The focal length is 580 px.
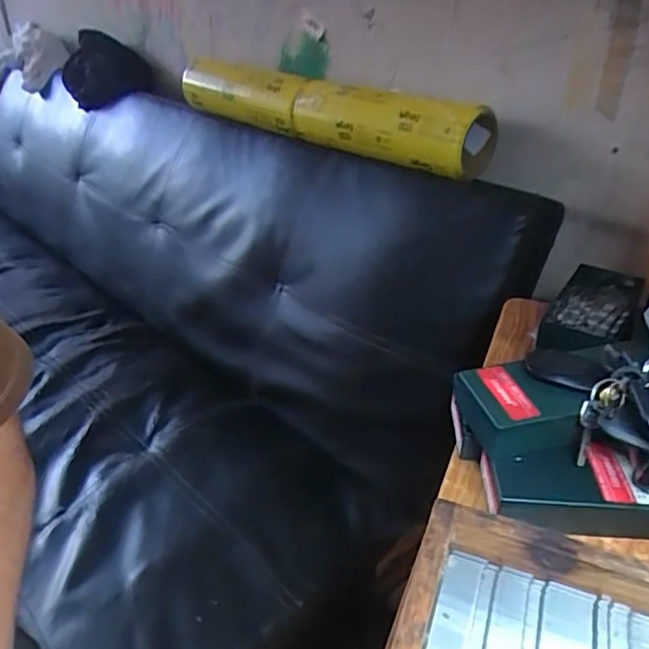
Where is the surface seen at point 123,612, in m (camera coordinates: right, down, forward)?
(-0.240, 0.344, 0.694)

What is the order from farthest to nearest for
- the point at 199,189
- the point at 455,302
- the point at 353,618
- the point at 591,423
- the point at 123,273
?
the point at 123,273 > the point at 199,189 > the point at 455,302 > the point at 353,618 > the point at 591,423

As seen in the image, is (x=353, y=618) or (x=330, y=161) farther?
(x=330, y=161)

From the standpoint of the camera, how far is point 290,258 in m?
0.997

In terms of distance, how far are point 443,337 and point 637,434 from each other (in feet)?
1.451

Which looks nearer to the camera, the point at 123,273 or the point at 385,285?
the point at 385,285

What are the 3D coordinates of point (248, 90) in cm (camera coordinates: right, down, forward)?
(-14.2, -43.6, 107.9)

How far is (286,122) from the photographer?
1.008 m

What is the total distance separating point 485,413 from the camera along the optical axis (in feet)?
1.262

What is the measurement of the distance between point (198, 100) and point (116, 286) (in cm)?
48.5

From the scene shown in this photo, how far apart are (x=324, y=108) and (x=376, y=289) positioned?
30.7 cm

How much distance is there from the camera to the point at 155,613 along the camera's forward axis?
69.1 centimetres

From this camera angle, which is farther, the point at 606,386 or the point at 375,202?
the point at 375,202

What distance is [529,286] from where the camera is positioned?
0.762m

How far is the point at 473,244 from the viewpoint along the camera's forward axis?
736 mm

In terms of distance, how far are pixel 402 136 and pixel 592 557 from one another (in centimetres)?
65.4

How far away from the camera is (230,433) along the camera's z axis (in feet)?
3.117

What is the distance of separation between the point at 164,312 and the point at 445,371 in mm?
680

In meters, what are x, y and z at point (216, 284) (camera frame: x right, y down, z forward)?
(-0.206, -0.077, 1.107)

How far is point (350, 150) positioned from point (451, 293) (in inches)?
12.02

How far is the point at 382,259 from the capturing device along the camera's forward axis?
873 millimetres

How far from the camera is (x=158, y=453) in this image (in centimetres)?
91.5

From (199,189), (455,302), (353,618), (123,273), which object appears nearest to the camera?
(353,618)
